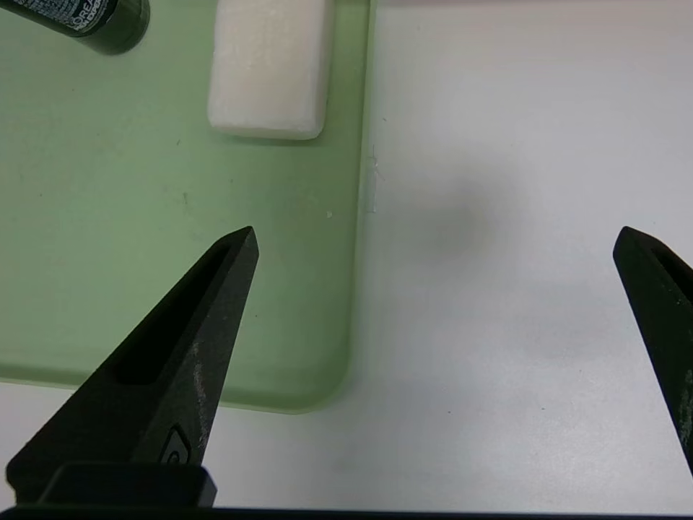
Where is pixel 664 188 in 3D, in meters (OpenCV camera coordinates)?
(0.165, -0.037, 0.228)

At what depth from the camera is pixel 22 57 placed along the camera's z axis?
0.318m

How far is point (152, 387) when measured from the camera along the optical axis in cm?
8.0

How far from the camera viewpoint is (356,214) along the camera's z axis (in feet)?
0.858

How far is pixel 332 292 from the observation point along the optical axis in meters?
0.262

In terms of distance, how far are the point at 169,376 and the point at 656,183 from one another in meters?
0.248

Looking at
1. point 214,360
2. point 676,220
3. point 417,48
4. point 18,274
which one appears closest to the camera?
point 214,360

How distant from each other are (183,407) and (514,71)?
0.793ft

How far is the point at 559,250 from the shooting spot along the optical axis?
0.237 m

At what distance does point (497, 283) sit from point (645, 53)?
5.77 inches

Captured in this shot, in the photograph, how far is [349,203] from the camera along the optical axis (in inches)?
10.37

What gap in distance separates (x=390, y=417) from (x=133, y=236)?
0.183 meters

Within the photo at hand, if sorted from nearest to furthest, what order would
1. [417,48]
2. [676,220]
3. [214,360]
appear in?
[214,360]
[676,220]
[417,48]

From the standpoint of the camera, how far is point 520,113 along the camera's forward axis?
0.812 feet

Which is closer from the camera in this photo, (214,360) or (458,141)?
(214,360)

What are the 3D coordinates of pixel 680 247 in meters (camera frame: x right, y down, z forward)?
(0.172, -0.007, 0.225)

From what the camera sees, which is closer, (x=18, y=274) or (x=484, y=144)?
(x=484, y=144)

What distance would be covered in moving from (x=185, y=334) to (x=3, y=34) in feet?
1.106

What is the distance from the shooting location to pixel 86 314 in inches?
11.54

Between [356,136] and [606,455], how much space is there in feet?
0.705

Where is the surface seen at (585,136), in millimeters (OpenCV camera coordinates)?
(127, -66, 239)

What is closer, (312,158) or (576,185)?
(576,185)

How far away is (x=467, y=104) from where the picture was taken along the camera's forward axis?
0.254 metres
